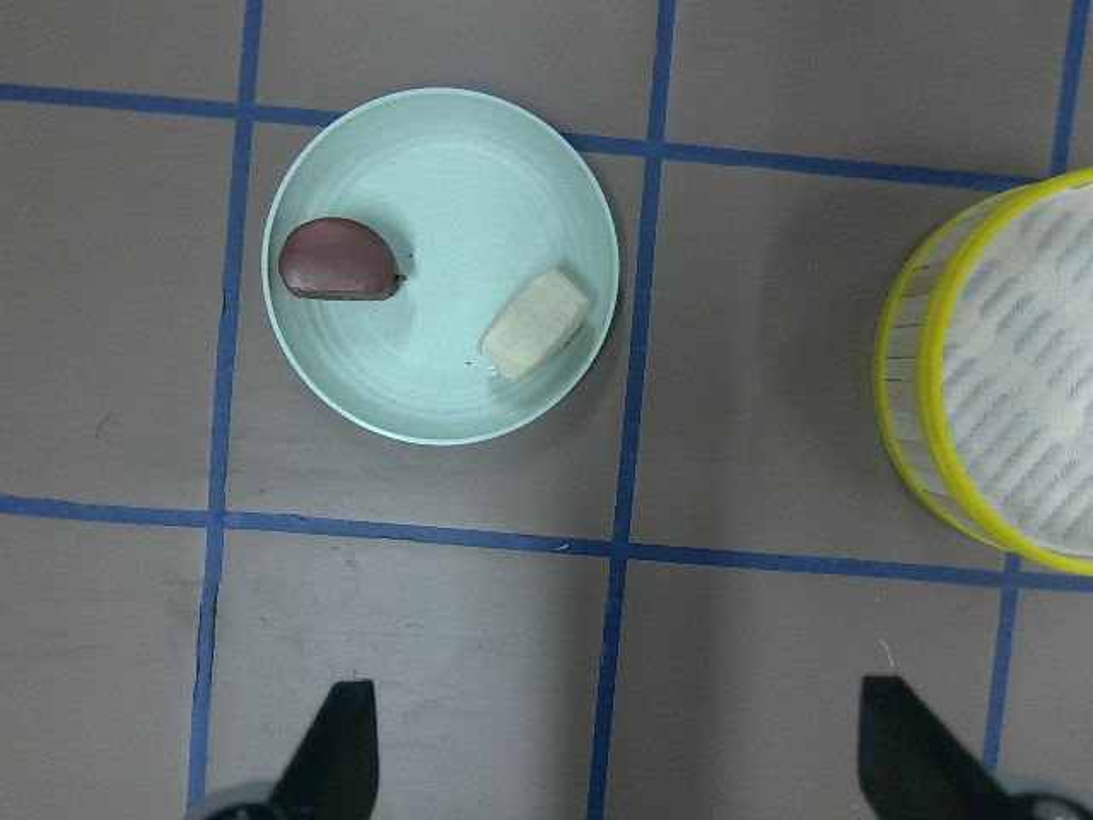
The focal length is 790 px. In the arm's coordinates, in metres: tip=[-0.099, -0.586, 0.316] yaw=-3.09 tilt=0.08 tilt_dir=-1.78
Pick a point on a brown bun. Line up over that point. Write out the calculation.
Brown bun: pixel (342, 262)
Going straight down, the gripper lands at: (561, 495)
Error right in the image: about -0.118 m
Error up in the image: about 0.133 m
Image right, in the arm's axes = (cos(yaw), sin(yaw)) = (cos(-3.09), sin(-3.09)) = (-0.999, -0.052)
Image up, in the arm's axes = (-sin(yaw), cos(yaw)) = (0.052, -0.999)
Move = error right * image right + error up * image up = -0.118 * (-0.999, -0.052) + 0.133 * (0.052, -0.999) = (0.125, -0.127) m
Target = tip + move = (-0.099, -0.586) + (0.125, -0.127) = (0.026, -0.713) m
Length of the move = sqrt(0.125^2 + (-0.127)^2) = 0.178 m
Lined up before moving (within 0.02 m)? 0.178 >= 0.02, so no
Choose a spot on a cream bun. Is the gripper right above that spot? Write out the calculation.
Cream bun: pixel (535, 323)
Going straight down, the gripper lands at: (561, 495)
Error right in the image: about -0.015 m
Error up in the image: about 0.099 m
Image right, in the arm's axes = (cos(yaw), sin(yaw)) = (cos(-3.09), sin(-3.09)) = (-0.999, -0.052)
Image up, in the arm's axes = (-sin(yaw), cos(yaw)) = (0.052, -0.999)
Move = error right * image right + error up * image up = -0.015 * (-0.999, -0.052) + 0.099 * (0.052, -0.999) = (0.020, -0.098) m
Target = tip + move = (-0.099, -0.586) + (0.020, -0.098) = (-0.079, -0.684) m
Length of the move = sqrt(0.020^2 + (-0.098)^2) = 0.100 m
Lined up (within 0.02 m)? 0.100 >= 0.02, so no
